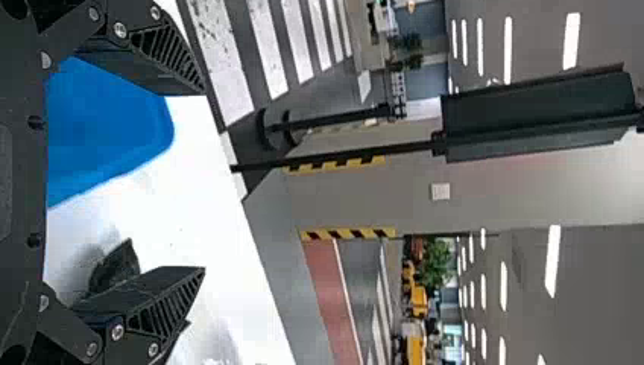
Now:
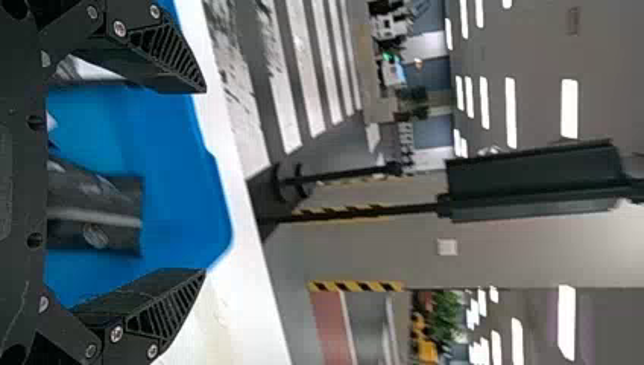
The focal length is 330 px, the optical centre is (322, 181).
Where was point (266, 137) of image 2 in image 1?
[249, 81]
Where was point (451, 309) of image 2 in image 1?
[442, 257]
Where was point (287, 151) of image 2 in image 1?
[273, 96]
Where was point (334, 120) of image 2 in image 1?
[323, 66]
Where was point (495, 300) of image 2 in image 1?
[484, 247]
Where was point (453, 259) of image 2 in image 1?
[447, 203]
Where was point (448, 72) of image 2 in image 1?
[443, 17]
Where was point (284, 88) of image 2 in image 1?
[267, 28]
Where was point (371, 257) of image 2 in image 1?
[364, 204]
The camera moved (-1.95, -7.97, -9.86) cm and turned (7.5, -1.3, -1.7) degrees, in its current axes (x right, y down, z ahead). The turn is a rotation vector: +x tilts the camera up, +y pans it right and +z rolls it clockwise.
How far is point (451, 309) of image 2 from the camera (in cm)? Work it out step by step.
In image 1: (442, 257)
Lens distortion: small
With the camera's turn undone = (442, 257) rotated by (-7.5, 1.3, 1.7) degrees = (453, 309)
Shift in x = 453 - 451 = 2 px, too small to triangulate
Depth ~ 1073.9 cm
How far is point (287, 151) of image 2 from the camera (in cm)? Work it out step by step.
In image 1: (273, 96)
Lens distortion: small
With the camera's turn undone = (273, 96) rotated by (-7.5, 1.3, 1.7) degrees = (284, 140)
Shift in y = 140 - 151 = -11 px
Pixels from centre = 140 - 181 = -41 px
Depth = (focal length * move down - pixels from centre * move ahead) / shift = (330 * (-7.97) - (-41) * (-9.86)) / (-11) = (-2630.1 - 404.26) / (-11) = -3034.36 / (-11) = 275.9 cm
